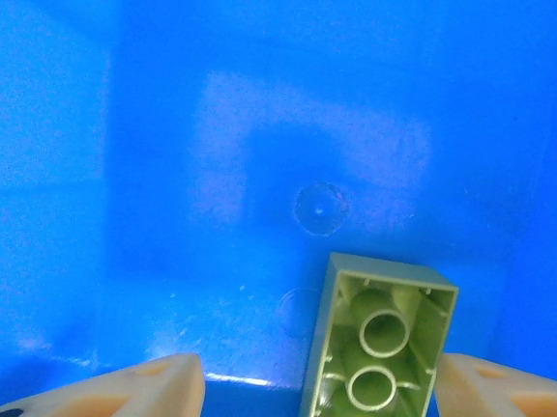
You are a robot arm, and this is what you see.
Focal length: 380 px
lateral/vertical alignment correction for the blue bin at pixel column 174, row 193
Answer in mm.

Left: 42 millimeters / up: 35 millimeters.

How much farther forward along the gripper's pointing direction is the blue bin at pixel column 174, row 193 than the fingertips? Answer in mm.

34 millimeters.

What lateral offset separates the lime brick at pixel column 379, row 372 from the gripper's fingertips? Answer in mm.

Right: 16 millimeters.

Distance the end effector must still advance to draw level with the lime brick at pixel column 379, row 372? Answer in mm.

7 millimeters.

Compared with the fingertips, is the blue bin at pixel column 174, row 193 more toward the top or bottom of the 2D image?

Top.

